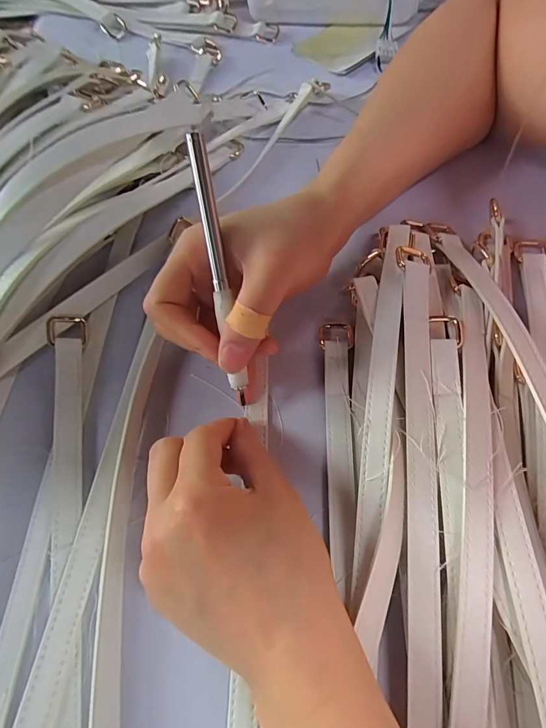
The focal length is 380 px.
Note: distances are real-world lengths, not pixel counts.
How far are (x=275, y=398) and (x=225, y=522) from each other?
0.106 metres

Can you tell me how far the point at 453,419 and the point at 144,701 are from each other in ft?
0.710

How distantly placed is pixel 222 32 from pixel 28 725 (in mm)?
571

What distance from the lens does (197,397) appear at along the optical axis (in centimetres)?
24.8

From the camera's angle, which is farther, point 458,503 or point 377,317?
point 377,317

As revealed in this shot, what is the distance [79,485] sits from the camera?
22.4 centimetres

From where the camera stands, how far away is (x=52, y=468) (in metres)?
0.228

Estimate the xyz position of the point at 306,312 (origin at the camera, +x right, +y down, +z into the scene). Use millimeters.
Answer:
(24, -35, 266)

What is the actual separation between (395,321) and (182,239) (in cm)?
12.9

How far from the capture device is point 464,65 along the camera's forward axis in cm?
26.3

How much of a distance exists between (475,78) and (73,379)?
0.336 metres

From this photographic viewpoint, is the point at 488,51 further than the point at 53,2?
No

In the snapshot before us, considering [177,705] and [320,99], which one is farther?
[320,99]

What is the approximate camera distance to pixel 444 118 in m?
0.262

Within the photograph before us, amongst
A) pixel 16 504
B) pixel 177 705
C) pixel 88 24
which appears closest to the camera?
pixel 177 705

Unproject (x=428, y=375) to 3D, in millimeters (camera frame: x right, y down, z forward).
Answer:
(89, 7, 208)

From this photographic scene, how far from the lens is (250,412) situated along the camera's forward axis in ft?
0.776

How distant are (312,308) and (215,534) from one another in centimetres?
16.9

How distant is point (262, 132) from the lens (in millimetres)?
348

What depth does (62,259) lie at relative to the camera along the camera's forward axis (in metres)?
0.242

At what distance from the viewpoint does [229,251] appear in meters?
0.205

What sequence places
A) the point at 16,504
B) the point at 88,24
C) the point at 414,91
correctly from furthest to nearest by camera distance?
1. the point at 88,24
2. the point at 414,91
3. the point at 16,504

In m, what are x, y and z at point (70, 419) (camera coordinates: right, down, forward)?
(-0.124, 0.036, 0.241)
